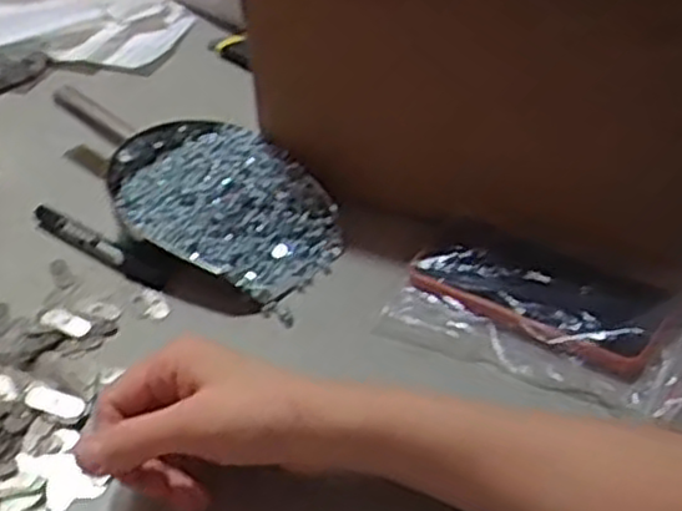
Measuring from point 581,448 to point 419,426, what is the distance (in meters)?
0.077

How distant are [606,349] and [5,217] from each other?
1.467 feet

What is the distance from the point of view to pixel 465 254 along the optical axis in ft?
1.940

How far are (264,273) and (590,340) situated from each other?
218 mm

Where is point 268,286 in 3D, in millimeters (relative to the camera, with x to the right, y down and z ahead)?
(-48, 20, 601)

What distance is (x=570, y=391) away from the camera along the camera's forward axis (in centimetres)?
52.0

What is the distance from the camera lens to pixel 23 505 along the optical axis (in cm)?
46.7

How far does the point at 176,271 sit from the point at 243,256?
0.156 feet

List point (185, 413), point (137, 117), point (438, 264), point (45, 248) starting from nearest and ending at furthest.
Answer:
point (185, 413), point (438, 264), point (45, 248), point (137, 117)

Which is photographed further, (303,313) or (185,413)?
(303,313)

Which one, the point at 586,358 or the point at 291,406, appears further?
the point at 586,358

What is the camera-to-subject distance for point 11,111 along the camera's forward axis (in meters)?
0.788

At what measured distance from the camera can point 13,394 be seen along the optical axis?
516 mm

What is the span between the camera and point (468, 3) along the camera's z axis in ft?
1.812

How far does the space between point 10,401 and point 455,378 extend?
25.9cm

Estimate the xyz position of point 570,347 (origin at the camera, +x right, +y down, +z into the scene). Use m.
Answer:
(0.133, 0.053, 0.523)

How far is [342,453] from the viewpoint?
436 millimetres

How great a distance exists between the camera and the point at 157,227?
24.04 inches

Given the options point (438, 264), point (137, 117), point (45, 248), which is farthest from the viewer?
point (137, 117)

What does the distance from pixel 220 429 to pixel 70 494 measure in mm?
109

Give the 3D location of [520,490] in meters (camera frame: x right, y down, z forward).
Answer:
(0.085, 0.112, 0.429)

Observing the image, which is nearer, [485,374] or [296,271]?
[485,374]

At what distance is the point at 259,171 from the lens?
25.12 inches
